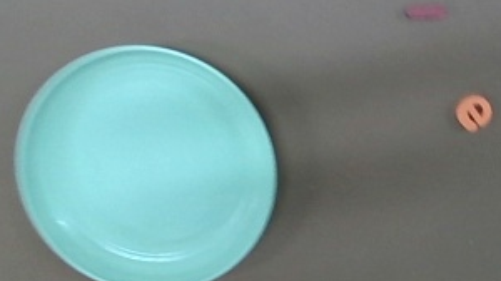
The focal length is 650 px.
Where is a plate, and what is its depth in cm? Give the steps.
Position in the image: (147, 158)
Opposite edges: (15, 168), (276, 168)
Apparent span = 276 - 15 = 261 px
Physical span ≈ 19.8 cm
Depth = focal length · physical span / apparent span = 650 · 19.8 / 261 = 49.3 cm
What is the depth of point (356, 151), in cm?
50.2
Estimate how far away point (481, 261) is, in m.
0.518
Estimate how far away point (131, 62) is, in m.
0.481
